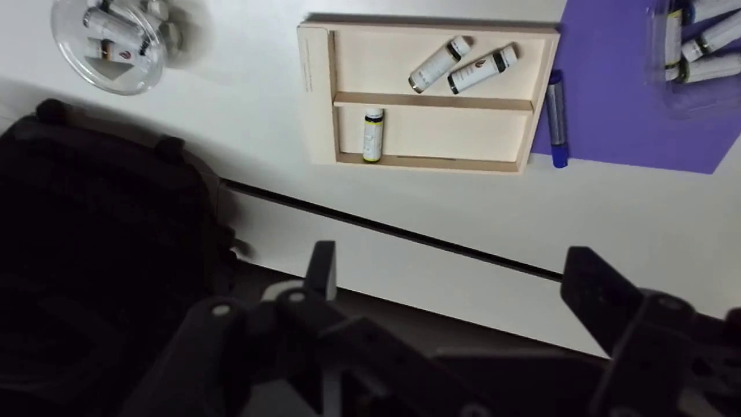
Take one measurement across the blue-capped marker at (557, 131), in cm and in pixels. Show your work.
Real size ≈ 12.8 cm
Edge pixels: (553, 70), (560, 168)
Apparent size = √((560 - 553)² + (168 - 70)²) = 98 px
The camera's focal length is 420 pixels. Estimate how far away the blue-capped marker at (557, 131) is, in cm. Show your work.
Distance from the camera = focal length × real size / apparent size = 420 × 12.8 / 98 = 54.9 cm
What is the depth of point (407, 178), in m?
0.620
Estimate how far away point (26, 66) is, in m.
0.564
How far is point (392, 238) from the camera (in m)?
0.695
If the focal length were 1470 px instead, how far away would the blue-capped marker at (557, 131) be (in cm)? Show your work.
Distance from the camera = focal length × real size / apparent size = 1470 × 12.8 / 98 = 192.0 cm
